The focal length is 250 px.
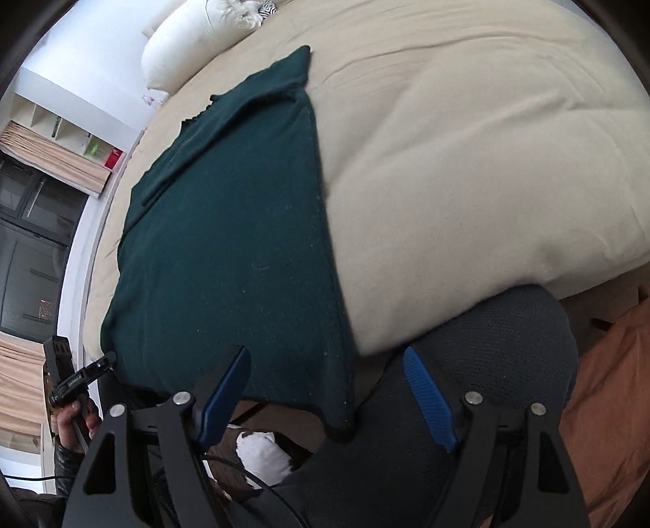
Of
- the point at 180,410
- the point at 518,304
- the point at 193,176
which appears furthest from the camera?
the point at 193,176

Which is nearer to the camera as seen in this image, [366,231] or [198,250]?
[366,231]

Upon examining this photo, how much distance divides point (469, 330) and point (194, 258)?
0.202 m

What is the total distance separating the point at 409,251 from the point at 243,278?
0.333 feet

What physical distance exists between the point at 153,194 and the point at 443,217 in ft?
1.299

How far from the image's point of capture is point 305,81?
0.205 meters

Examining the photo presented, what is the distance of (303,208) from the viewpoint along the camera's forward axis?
0.147 metres

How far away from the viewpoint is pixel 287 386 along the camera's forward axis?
127 mm

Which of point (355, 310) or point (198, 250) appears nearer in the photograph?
point (355, 310)

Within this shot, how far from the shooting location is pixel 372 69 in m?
0.162

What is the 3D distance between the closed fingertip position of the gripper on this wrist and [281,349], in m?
0.025

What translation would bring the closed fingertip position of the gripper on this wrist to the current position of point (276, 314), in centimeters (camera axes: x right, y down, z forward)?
(-2.9, -1.8, 0.8)

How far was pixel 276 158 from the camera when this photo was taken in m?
0.175

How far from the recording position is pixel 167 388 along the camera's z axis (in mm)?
189

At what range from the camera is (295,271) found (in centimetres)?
13.8

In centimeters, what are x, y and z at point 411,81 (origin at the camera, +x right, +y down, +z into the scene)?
(6.6, -15.5, 13.9)

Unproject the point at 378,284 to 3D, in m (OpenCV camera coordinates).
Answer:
(0.025, 0.001, 0.119)

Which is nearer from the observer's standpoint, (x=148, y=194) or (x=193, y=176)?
(x=193, y=176)

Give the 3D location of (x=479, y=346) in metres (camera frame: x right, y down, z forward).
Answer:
(0.067, 0.028, 0.092)

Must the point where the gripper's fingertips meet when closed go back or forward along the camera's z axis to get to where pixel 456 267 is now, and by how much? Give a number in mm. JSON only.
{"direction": "back", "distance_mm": 25}

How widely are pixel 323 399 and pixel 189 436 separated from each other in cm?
7.1

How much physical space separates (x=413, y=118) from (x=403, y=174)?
4.9 centimetres

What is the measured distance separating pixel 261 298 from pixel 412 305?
85 mm

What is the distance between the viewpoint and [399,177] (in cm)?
12.5

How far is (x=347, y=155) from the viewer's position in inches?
5.73

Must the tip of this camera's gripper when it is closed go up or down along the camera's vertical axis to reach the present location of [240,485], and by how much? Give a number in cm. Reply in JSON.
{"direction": "down", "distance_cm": 16.6}

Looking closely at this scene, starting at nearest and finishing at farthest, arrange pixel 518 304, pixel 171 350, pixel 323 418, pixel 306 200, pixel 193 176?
pixel 518 304 < pixel 323 418 < pixel 306 200 < pixel 171 350 < pixel 193 176
